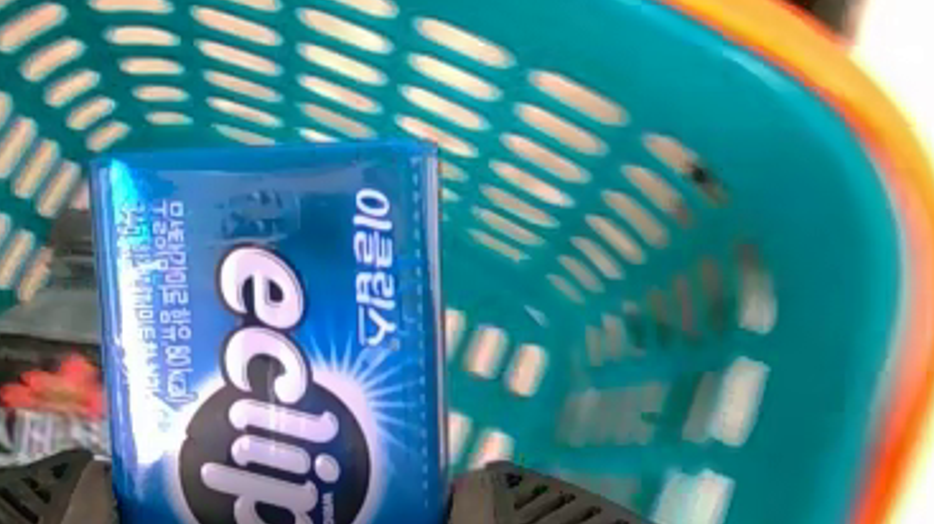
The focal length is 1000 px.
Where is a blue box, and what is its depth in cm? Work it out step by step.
Location: (268, 273)
Edge pixels: (116, 483), (444, 468)
Span in pixels = √((444 − 116)² + (483 − 468)²) = 328 px
True span ≈ 3.7 cm
Distance from the camera = focal length × true span ÷ span in pixels = 1000 × 3.7 ÷ 328 = 11.3 cm
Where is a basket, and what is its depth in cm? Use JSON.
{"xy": [77, 16], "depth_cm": 27.8}
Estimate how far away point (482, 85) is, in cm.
26.8
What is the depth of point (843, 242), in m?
0.210
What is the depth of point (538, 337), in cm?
37.4
